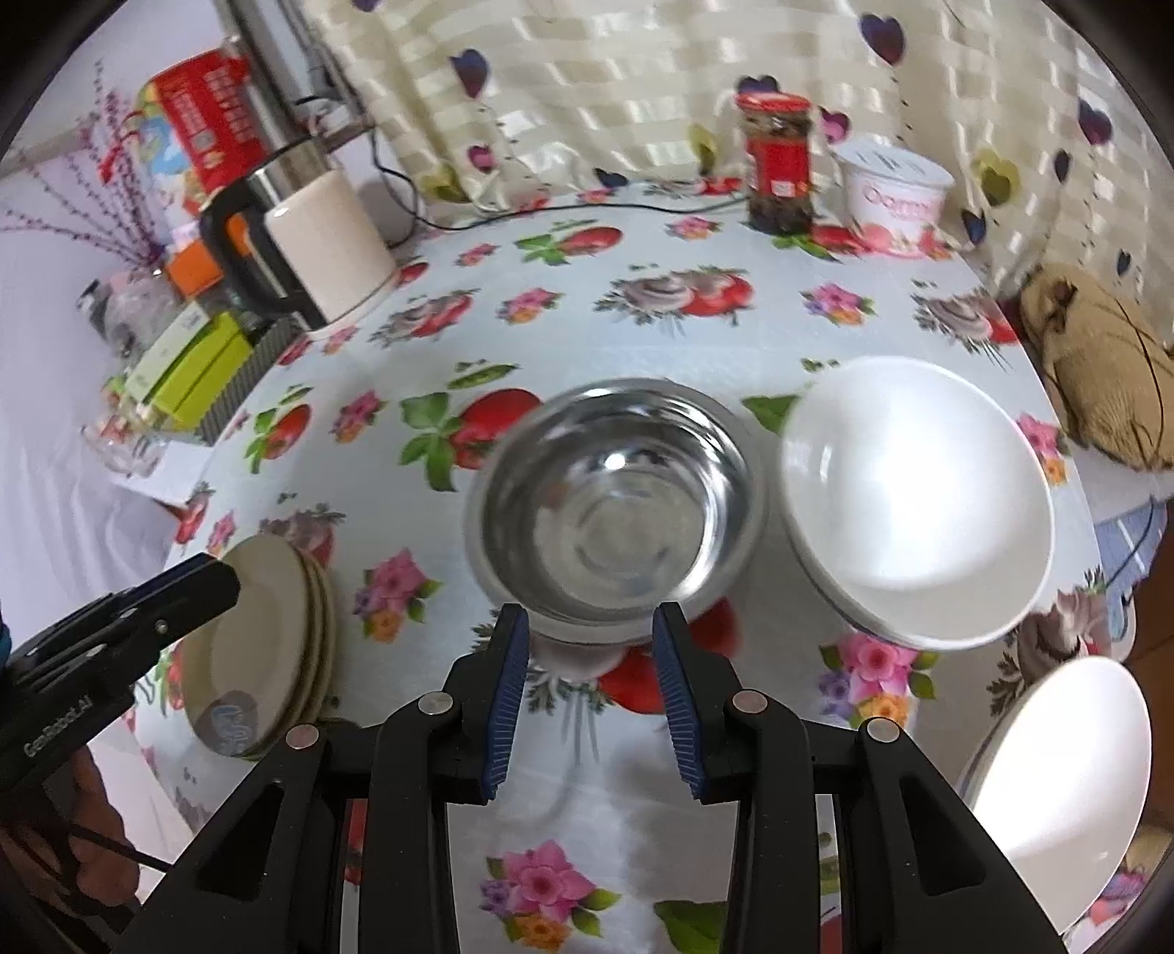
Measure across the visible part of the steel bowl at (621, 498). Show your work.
Physical size ≈ 12.6 cm
Edges: (474, 572), (754, 451)
Apparent size = sqrt((754 - 474)^2 + (572 - 451)^2) = 305 px
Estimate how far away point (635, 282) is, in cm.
33.1
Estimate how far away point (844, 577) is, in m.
0.11
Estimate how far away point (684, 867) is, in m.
0.13
